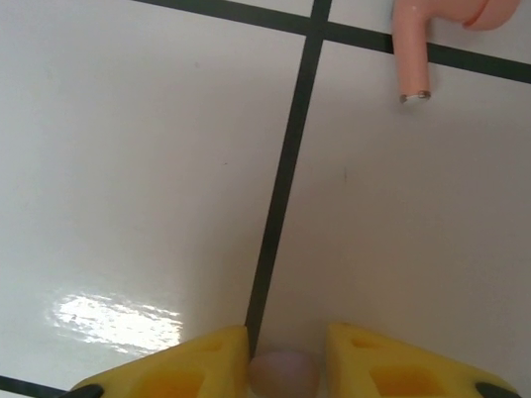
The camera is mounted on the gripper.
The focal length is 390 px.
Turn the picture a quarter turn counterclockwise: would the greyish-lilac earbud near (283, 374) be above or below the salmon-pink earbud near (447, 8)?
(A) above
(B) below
B
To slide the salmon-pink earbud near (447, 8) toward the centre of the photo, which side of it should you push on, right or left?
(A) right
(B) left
A
